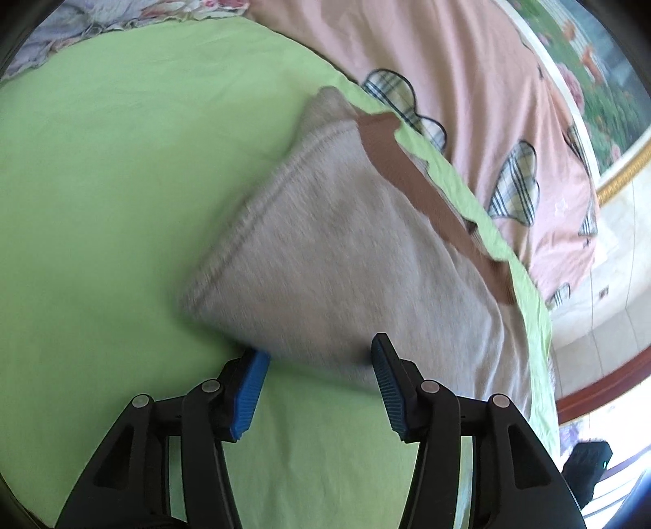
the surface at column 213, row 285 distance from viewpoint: 91 millimeters
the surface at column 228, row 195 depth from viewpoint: 135 millimeters
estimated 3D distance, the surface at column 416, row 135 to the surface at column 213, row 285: 423 millimeters
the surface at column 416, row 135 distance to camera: 366 millimeters
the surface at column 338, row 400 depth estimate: 120 millimeters
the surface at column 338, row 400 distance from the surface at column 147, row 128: 201 millimeters
